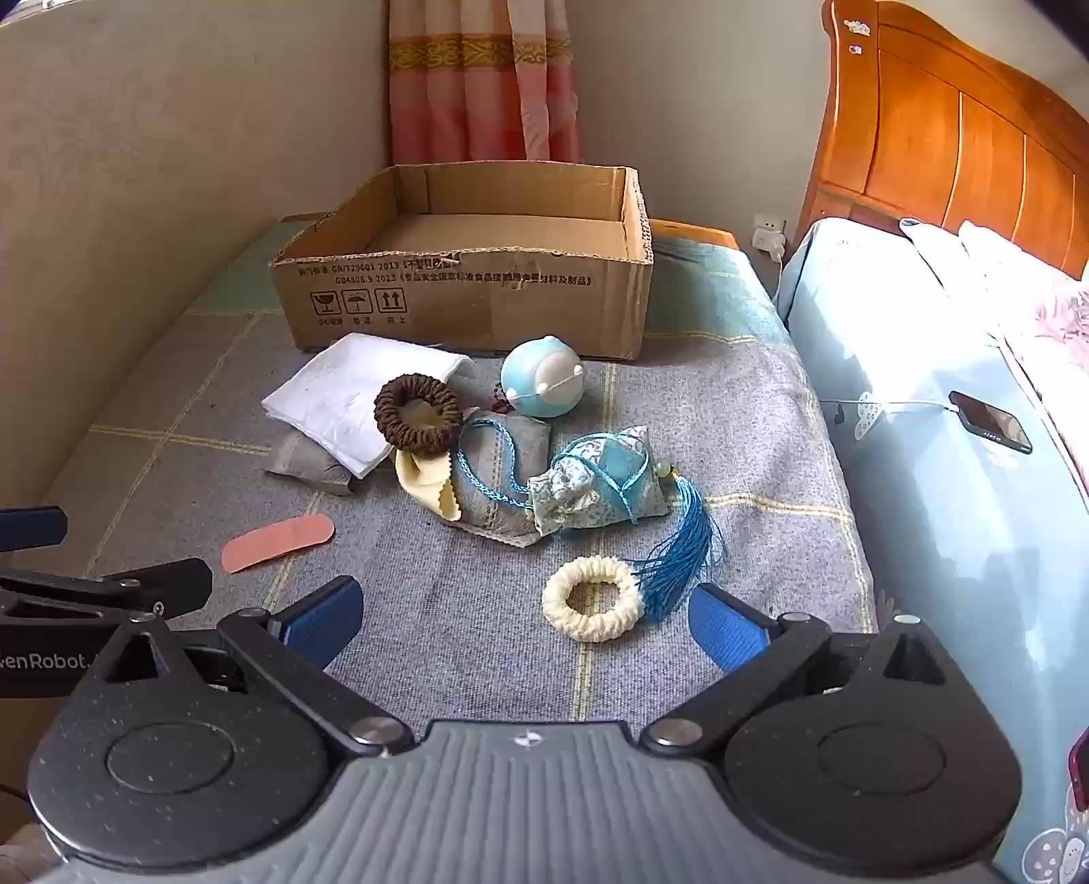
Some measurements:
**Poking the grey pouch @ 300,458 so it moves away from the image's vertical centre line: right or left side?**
right

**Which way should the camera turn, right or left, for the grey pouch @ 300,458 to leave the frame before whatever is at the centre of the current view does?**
right

